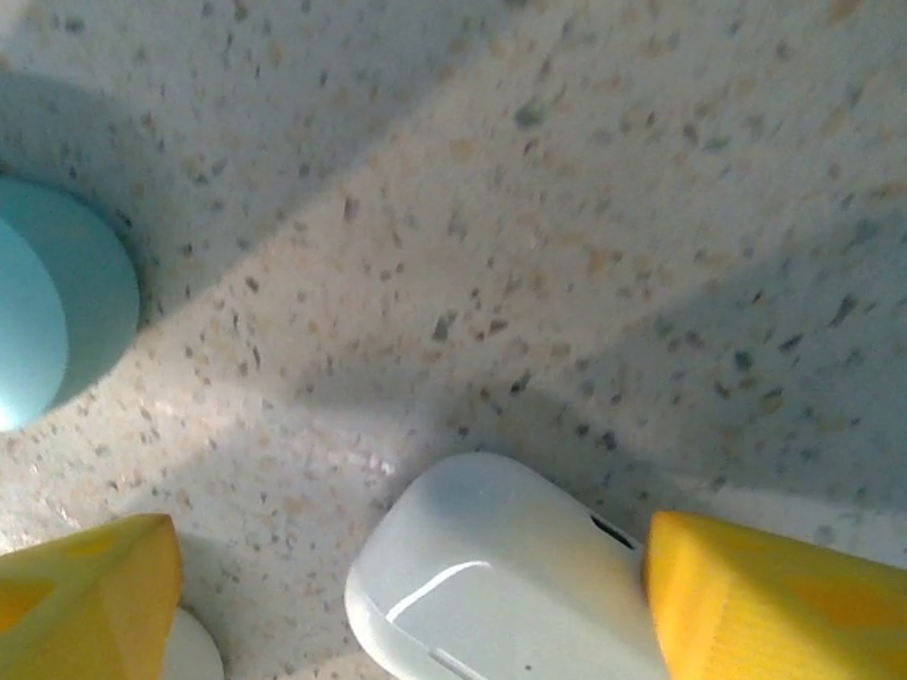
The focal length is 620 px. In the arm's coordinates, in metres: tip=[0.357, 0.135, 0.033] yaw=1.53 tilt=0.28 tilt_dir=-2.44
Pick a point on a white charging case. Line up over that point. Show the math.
White charging case: pixel (502, 595)
Going straight down, the gripper lands at: (415, 529)
Gap right in the picture: about 0.014 m
Gap up in the picture: about -0.006 m
Picture right, in the arm's axes = (cos(yaw), sin(yaw)) = (cos(1.53), sin(1.53)) = (0.041, 0.999)
Picture up, in the arm's axes = (-sin(yaw), cos(yaw)) = (-0.999, 0.041)
Move = gap right * picture right + gap up * picture up = 0.014 * (0.041, 0.999) + (-0.006) * (-0.999, 0.041) = (0.007, 0.014) m
New position = tip + move = (0.357, 0.135) + (0.007, 0.014) = (0.364, 0.149) m
Length of the move = sqrt(0.007^2 + 0.014^2) = 0.016 m
Already lined up (within 0.02 m)? 0.016 < 0.02, so yes
